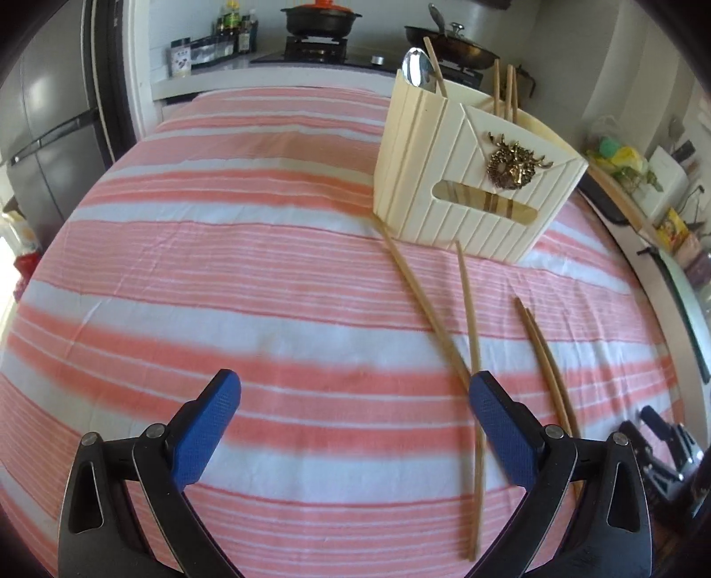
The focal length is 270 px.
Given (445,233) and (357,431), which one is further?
(445,233)

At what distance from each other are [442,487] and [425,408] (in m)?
0.05

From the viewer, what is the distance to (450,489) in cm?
11.8

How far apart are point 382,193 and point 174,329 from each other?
0.596ft

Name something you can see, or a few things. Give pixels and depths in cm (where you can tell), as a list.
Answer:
- pot (320, 17)
- metal spoon (417, 66): 18.2 cm
- cream ribbed utensil box (475, 187): 17.1 cm
- fridge (40, 133)

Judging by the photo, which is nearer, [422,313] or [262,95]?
[422,313]

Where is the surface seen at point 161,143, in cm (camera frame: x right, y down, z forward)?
(-27.7, -21.7, 28.0)

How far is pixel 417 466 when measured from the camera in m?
0.12

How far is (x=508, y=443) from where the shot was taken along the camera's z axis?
0.226 ft

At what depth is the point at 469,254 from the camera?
0.23m

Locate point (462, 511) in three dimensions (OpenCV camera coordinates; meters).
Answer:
(0.061, 0.122, 0.109)

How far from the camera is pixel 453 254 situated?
22.5 cm

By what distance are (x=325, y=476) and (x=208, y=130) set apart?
0.43m

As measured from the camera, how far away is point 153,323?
146 mm

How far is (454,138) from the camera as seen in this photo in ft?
0.47

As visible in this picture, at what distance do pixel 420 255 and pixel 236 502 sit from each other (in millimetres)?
210

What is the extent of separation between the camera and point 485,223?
19.7 cm
